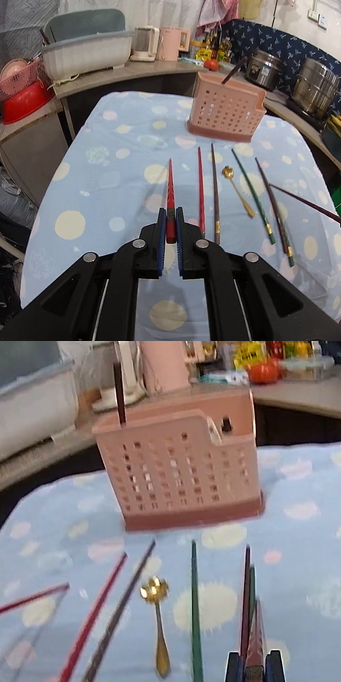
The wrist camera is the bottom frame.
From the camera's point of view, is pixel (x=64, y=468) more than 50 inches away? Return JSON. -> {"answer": false}
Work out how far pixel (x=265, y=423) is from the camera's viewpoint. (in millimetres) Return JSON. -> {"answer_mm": 1100}
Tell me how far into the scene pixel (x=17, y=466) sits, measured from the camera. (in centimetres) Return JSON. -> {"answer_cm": 77.1}
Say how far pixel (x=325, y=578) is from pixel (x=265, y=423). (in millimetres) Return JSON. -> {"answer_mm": 879}
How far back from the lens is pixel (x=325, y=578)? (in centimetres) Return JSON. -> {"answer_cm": 30.7}
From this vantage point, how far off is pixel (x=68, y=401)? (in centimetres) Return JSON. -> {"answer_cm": 85.6}
